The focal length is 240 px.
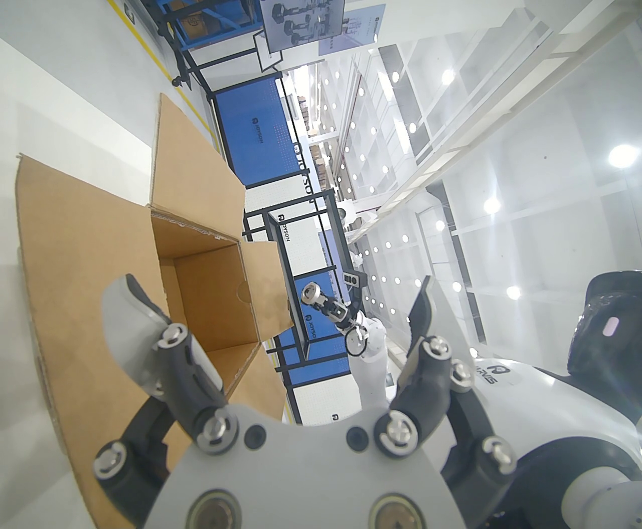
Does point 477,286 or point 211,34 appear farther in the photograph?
point 477,286

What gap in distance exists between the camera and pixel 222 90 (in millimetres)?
3445

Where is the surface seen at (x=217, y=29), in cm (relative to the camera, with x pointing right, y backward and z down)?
(-95.7, -239.4, -257.2)

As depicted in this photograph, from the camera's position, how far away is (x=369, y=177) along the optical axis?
19.772ft

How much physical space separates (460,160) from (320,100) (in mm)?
3288

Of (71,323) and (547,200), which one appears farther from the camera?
(547,200)

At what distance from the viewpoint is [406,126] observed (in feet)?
15.629

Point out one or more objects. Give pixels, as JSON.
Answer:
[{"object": "box", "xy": [200, 242]}]

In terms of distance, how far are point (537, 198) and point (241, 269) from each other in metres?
4.946

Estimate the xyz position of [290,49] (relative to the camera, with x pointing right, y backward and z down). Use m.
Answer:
(-0.193, -2.755, -2.635)

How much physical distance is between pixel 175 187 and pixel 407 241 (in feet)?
20.850

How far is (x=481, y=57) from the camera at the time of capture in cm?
341.1

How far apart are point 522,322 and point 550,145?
2887mm

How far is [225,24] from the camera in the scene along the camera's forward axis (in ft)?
7.732

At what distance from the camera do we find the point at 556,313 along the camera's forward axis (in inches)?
139.79

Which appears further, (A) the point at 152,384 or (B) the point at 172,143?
(B) the point at 172,143

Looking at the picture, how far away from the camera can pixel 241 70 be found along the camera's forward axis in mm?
3166

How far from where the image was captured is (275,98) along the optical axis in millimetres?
3437
